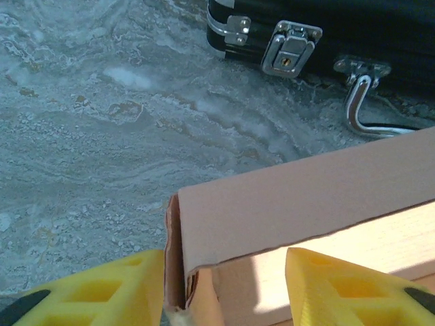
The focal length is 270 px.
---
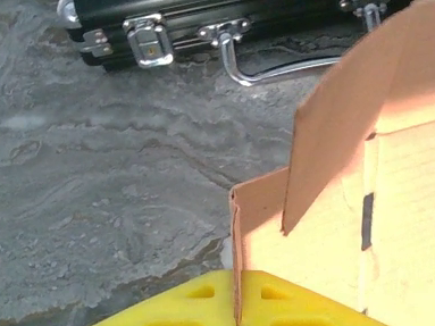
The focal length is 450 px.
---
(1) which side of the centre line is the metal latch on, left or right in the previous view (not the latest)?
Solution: right
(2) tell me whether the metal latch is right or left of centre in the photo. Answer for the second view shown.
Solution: left
